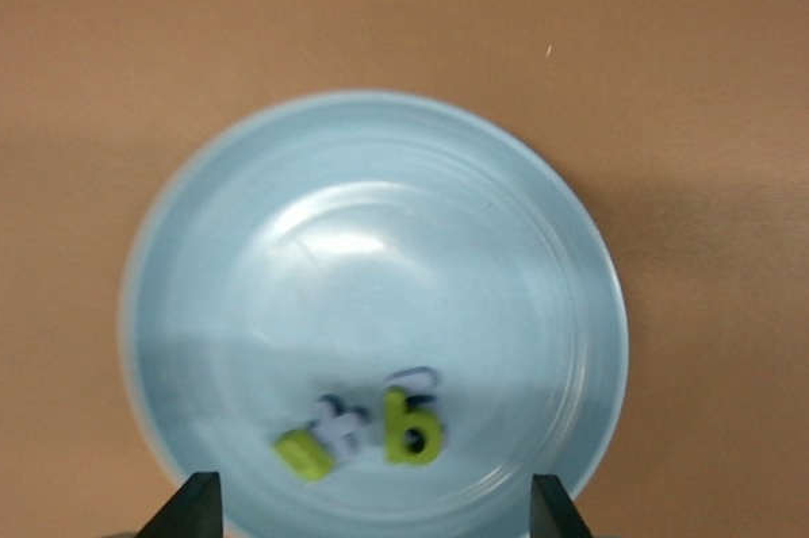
Prompt: Question for the scene: gripper goes 10 centimetres ahead in its facing direction — is the blue plate at (242, 246) still beyond it?
[a] No [b] Yes
Response: a

Prompt: do i go right to grab the blue plate at (242, 246)?
[a] No [b] Yes
Response: a

Prompt: Tell me how the hand must move, in its own frame, to be at the lowercase letters at (395, 437). Use cm.
Response: 0.5 centimetres right, then 0.4 centimetres up, then 5.2 centimetres forward

Prompt: wrist camera vertical offset from the gripper's centerline to the blue plate at (242, 246)
[a] 8.2 centimetres up [b] 8.2 centimetres down
Response: a

